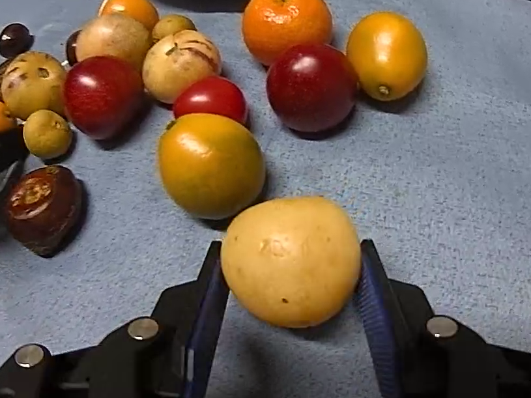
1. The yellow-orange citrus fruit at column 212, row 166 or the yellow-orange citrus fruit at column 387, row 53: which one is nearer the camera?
The yellow-orange citrus fruit at column 212, row 166 is closer.
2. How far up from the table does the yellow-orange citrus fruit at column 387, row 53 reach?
It's 3.1 centimetres tall.
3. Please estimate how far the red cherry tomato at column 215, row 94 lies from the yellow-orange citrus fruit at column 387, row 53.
Around 7.3 centimetres, point to point.
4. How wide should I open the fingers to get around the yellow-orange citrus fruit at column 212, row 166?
Roughly 3.8 centimetres.
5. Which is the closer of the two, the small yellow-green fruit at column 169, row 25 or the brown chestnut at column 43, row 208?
I'd say the brown chestnut.
